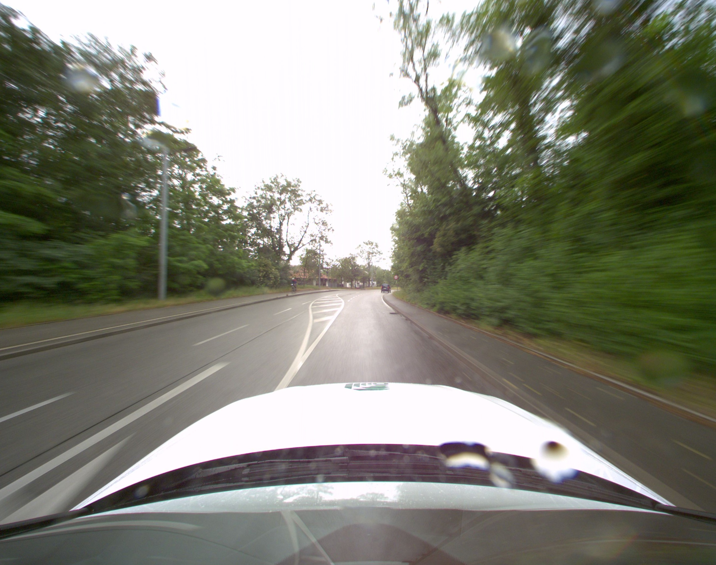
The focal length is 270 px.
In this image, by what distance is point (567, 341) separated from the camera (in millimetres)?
5053

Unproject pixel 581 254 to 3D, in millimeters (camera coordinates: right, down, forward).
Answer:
(5049, -600, 6187)

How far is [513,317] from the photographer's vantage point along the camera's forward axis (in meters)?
6.78

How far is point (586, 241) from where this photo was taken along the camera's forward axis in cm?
619

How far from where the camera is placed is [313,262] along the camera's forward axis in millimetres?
43590

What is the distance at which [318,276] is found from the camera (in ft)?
177

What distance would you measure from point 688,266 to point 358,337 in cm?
633

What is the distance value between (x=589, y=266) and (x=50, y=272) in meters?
17.4

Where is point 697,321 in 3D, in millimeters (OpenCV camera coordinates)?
(4321, 521, 3461)

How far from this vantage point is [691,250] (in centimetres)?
384

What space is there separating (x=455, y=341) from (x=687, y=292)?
3.78m

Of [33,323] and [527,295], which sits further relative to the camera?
[33,323]

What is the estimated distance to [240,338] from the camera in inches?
286

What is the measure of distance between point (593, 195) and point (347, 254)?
2644 inches

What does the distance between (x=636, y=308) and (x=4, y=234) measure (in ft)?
60.4

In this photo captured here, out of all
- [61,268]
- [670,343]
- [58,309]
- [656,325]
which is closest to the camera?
[670,343]

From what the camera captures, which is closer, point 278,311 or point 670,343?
point 670,343

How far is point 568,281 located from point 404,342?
3.90 meters

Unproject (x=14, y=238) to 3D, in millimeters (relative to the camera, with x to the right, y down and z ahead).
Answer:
(-13264, -1602, 10188)

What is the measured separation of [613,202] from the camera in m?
6.03

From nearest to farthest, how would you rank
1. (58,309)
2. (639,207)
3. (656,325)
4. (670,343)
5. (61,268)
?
(670,343)
(656,325)
(639,207)
(58,309)
(61,268)

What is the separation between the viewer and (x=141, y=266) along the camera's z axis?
1467 centimetres

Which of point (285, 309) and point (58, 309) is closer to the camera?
point (58, 309)
